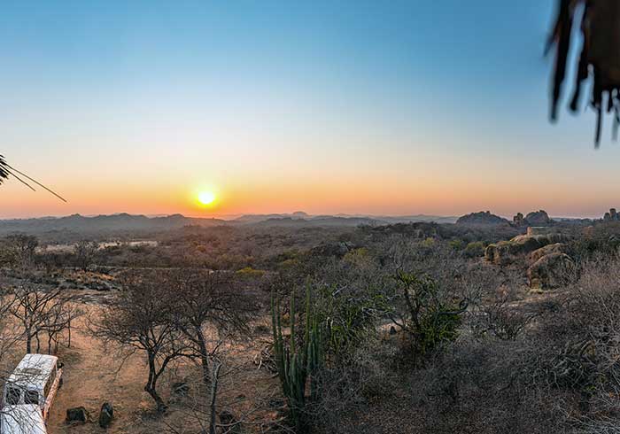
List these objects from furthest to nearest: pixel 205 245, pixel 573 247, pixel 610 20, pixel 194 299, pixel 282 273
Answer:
pixel 205 245 > pixel 573 247 > pixel 282 273 > pixel 194 299 > pixel 610 20

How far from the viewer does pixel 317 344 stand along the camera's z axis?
10.7 m

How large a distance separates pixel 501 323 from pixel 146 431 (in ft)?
38.5

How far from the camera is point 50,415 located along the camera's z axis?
1176cm

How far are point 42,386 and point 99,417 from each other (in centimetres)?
181

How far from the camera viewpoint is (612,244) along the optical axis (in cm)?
2736

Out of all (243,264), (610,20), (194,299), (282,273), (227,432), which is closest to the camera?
(610,20)

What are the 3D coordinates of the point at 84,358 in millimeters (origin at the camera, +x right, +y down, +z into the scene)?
(-9358, 5865, 16453)

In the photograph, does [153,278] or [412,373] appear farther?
[153,278]

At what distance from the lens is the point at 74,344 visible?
17.8 meters

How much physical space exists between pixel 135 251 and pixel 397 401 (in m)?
45.8

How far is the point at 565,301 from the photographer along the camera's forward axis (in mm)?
13344

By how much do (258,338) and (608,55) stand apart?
16514mm

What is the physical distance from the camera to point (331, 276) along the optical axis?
1756 cm

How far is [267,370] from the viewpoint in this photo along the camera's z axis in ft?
46.5

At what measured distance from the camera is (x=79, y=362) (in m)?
16.0

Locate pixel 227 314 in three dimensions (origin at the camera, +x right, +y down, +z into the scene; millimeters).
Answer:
(-2966, 3505, 14195)

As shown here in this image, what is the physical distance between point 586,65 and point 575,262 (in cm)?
2821

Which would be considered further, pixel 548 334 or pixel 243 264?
pixel 243 264

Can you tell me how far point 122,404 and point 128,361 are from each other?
3.59m

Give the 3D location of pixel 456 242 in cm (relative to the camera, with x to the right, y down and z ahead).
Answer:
(1598, 275, 4322)

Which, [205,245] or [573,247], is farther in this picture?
[205,245]

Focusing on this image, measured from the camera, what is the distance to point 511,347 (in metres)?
10.2
